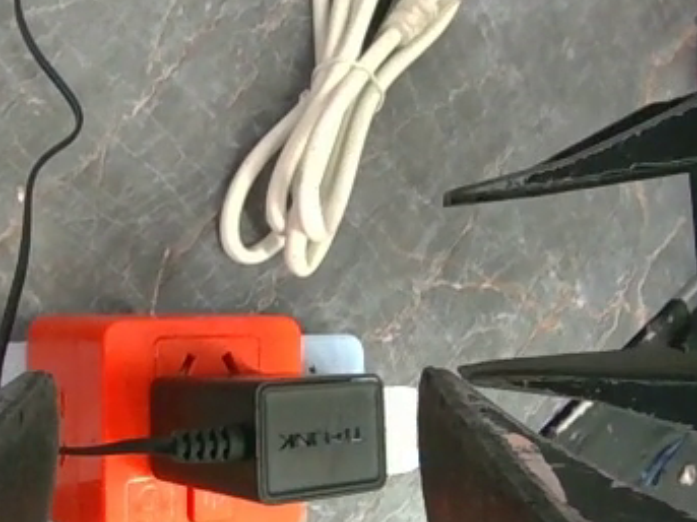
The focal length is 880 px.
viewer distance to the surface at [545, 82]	17in
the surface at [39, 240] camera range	11in
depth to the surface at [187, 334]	9in
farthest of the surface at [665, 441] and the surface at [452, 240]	the surface at [665, 441]
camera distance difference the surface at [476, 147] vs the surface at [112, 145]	4in
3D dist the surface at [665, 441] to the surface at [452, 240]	7in
